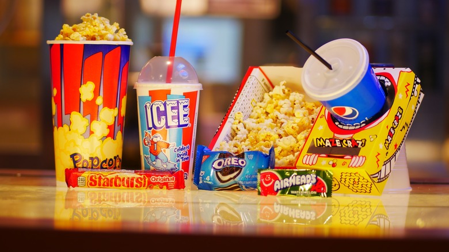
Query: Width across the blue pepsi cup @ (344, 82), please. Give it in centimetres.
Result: Approx. 7.4 centimetres
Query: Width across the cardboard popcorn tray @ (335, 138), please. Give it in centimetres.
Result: Approx. 22.3 centimetres
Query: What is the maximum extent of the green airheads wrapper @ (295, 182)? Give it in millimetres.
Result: Approx. 91 millimetres
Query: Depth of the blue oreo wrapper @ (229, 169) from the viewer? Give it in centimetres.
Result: Approx. 112.9 centimetres
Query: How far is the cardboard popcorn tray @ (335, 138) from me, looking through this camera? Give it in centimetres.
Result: Approx. 111.3 centimetres
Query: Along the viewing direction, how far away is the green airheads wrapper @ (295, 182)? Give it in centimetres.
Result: Approx. 108.3 centimetres
